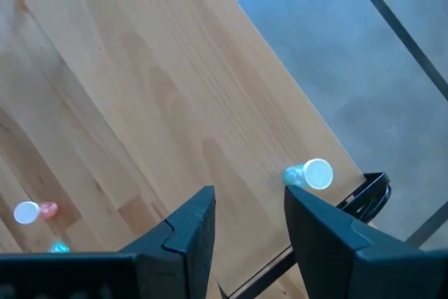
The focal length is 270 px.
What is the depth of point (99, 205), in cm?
39.5
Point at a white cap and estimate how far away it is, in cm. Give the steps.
Position in the image: (26, 212)
Edges: (26, 201), (26, 223)
Size in the image = 223 − 201 = 22 px
Real size ≈ 2.6 cm
Depth = focal length × real size ÷ size in the image = 270 × 2.6 ÷ 22 = 31.9 cm
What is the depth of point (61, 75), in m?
0.41
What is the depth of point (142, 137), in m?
0.27
